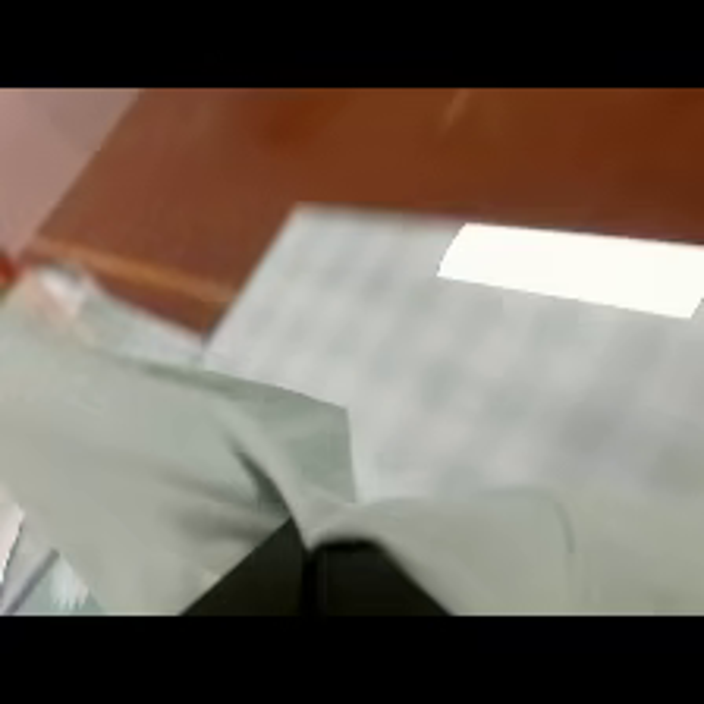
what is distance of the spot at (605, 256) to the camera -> Its depth is about 0.595 meters.
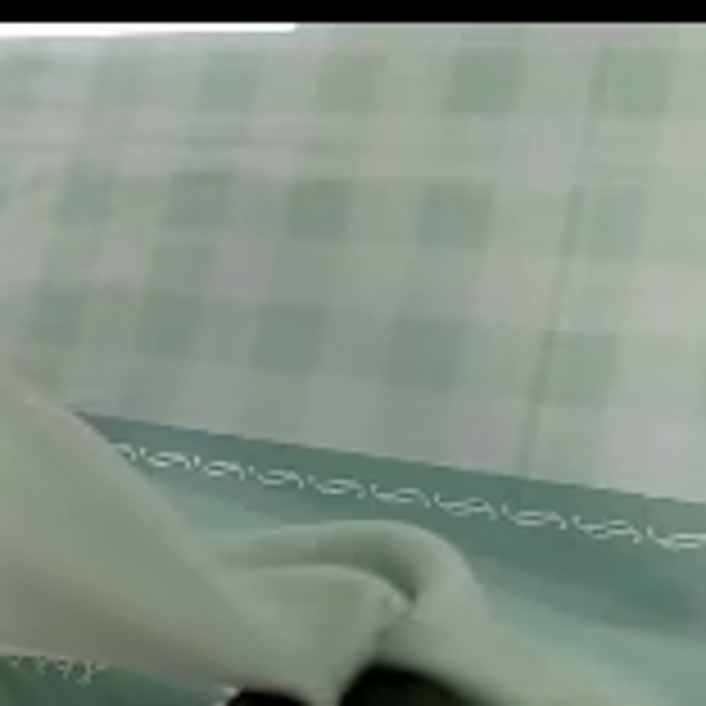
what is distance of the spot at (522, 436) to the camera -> Its depth is about 0.516 meters.
